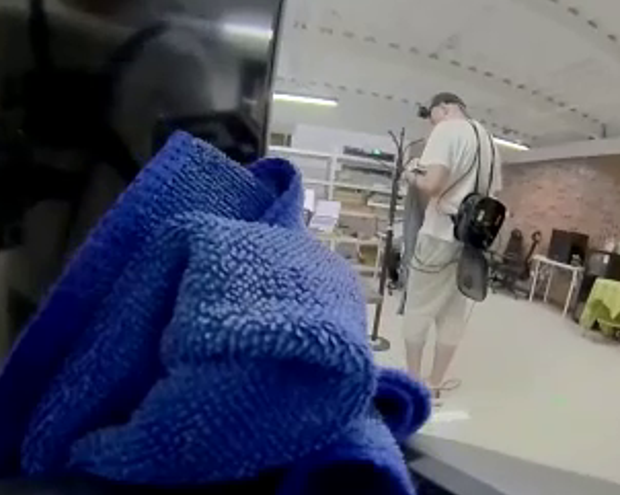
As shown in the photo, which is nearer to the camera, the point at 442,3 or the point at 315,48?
the point at 442,3

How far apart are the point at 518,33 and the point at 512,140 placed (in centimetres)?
263.4

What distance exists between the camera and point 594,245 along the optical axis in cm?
332.2

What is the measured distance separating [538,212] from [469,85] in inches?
101.33

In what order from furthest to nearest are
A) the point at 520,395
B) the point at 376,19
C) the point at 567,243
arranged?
the point at 567,243 > the point at 376,19 > the point at 520,395

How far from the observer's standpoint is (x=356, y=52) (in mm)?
3108

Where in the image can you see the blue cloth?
(196, 348)

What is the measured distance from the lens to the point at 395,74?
11.243ft

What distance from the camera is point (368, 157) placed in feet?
12.698

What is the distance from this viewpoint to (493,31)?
2.178 meters

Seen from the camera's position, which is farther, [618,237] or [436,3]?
[618,237]

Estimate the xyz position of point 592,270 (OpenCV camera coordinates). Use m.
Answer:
(3.802, 0.270, 3.213)

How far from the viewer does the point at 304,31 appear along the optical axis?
2885 millimetres

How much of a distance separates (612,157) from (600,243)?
127.5 cm

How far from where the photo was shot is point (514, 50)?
92.31 inches

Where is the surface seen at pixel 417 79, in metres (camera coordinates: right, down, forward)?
(1.281, -2.083, 3.407)

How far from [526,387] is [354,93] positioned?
3910mm

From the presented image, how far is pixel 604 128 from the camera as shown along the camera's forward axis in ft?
10.342
